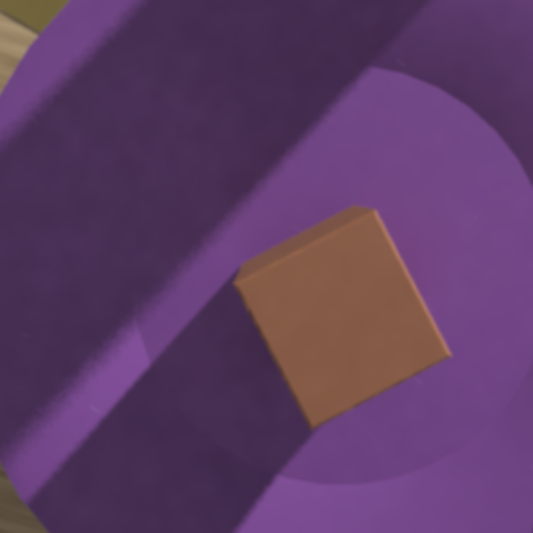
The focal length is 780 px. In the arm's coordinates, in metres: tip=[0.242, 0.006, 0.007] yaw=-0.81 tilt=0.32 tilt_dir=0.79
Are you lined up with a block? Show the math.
Block: at (339, 314)
Where the gripper would land: (237, 366)
Gap right in the picture ≈ 0.023 m
Gap up in the picture ≈ 0.022 m
Picture right, in the arm's axes = (cos(yaw), sin(yaw)) = (cos(-0.81), sin(-0.81)) = (0.689, -0.724)
Picture up, in the arm's axes = (-sin(yaw), cos(yaw)) = (0.724, 0.689)
Move = gap right · picture right + gap up · picture up = 0.023 · (0.689, -0.724) + 0.022 · (0.724, 0.689) = (0.032, -0.001) m
New position = tip + move = (0.242, 0.006) + (0.032, -0.001) = (0.274, 0.005) m
Length of the move = √(0.032² + (-0.001)²) = 0.032 m
Lined up (within 0.02 m)? 0.032 ≥ 0.02, so no
